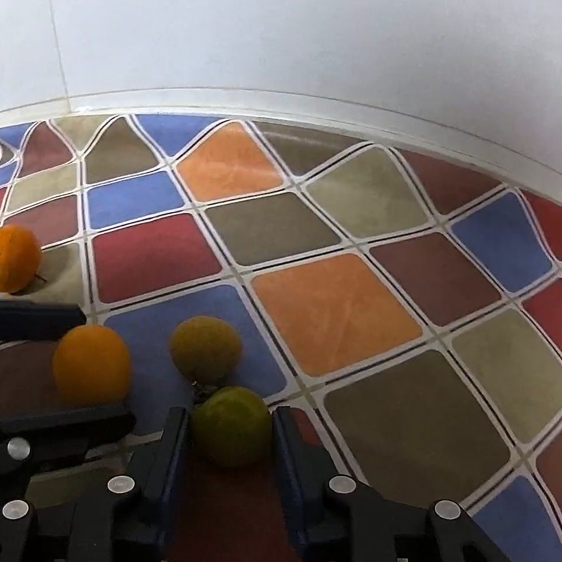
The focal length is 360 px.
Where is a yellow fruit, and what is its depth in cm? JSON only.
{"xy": [203, 347], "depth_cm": 13.2}
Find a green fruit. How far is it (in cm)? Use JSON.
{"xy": [232, 430], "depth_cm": 10.6}
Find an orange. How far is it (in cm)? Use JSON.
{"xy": [91, 362], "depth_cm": 12.3}
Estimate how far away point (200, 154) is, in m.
0.264
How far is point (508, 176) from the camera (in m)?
0.198
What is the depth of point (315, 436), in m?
0.129
